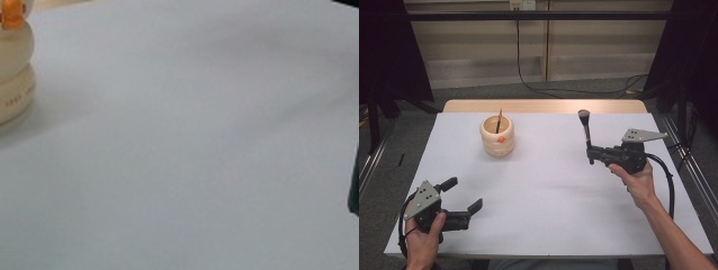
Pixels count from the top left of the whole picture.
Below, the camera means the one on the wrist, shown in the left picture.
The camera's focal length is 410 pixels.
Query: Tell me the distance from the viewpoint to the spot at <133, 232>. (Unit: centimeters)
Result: 22.6
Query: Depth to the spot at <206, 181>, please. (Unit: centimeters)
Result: 26.9
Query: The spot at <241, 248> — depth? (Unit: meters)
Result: 0.231
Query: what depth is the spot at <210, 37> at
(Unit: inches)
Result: 18.5
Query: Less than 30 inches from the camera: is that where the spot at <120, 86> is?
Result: yes
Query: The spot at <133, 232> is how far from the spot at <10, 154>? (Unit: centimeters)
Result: 9.9
